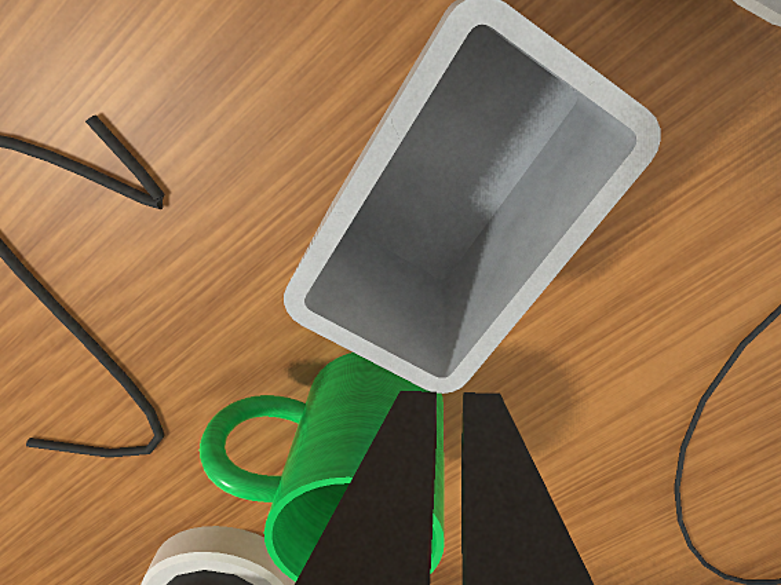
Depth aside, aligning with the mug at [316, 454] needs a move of 0.05 meters left and 0.08 meters down.
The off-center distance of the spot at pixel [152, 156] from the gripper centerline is 0.13 meters left.
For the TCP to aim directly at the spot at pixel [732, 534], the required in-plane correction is 0.17 meters right and 0.21 meters down.
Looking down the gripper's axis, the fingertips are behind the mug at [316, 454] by 0.07 meters.
